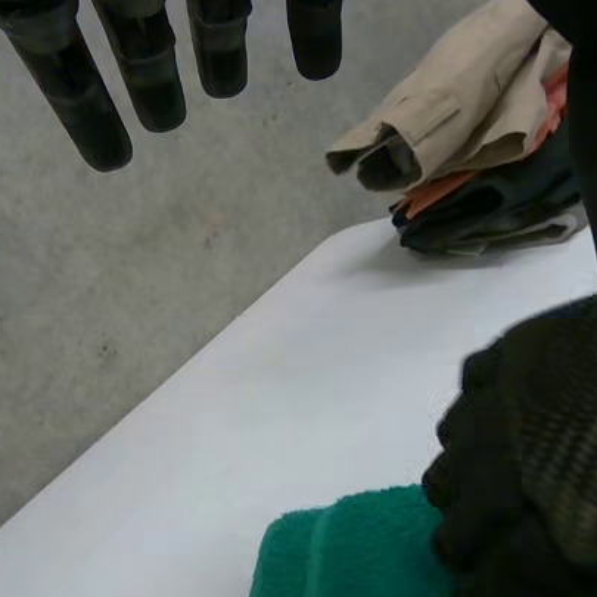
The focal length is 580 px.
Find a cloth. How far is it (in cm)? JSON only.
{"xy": [469, 111], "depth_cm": 50.4}
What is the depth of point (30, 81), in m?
0.63
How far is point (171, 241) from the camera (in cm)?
74.2
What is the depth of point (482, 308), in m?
0.49
